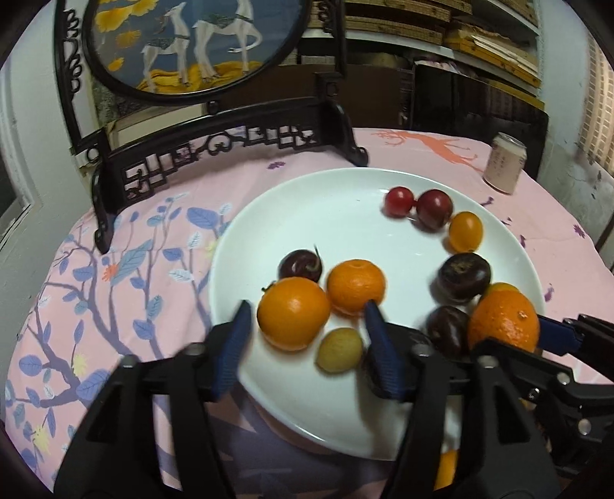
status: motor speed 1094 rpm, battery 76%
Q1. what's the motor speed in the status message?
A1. 1094 rpm

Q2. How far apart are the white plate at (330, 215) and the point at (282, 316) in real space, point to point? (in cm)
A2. 13.7 centimetres

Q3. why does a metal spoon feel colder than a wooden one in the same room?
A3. metal conducts heat away from your hand faster than wood does.

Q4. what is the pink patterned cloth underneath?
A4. the big white dish of fruit

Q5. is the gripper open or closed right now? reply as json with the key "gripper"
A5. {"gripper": "open"}

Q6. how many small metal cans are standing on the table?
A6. there's one can on the table.

